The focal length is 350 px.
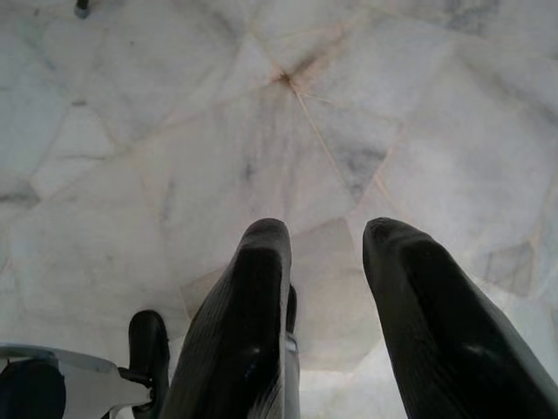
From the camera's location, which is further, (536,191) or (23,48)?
(23,48)

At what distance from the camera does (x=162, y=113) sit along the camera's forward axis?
30.59 inches

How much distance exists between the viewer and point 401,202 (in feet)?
2.25

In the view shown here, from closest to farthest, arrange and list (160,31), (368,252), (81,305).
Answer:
(368,252), (81,305), (160,31)

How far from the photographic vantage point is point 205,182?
72.9cm

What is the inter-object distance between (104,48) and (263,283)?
99.5cm

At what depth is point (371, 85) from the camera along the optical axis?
0.73 metres

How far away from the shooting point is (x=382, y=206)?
685 millimetres

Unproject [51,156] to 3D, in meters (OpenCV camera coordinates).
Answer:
(-0.525, -0.113, 0.799)

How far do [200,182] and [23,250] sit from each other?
0.41 metres

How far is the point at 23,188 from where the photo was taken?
0.79 m

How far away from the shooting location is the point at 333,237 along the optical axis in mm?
683

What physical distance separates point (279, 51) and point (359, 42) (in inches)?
6.81

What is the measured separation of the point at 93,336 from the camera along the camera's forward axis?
27.38 inches

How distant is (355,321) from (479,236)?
0.29 m

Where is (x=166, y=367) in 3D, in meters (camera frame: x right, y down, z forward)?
(-0.195, 0.273, 0.595)

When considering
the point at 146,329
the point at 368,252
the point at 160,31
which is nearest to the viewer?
the point at 368,252

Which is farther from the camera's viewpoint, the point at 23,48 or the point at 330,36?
the point at 23,48

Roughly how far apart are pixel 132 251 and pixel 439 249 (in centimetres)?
73.1

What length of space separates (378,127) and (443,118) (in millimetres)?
130

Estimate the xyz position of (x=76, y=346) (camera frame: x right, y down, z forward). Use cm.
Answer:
(-40.7, 27.8, 69.6)

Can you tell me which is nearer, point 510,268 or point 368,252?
point 368,252

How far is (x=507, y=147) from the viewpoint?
688mm
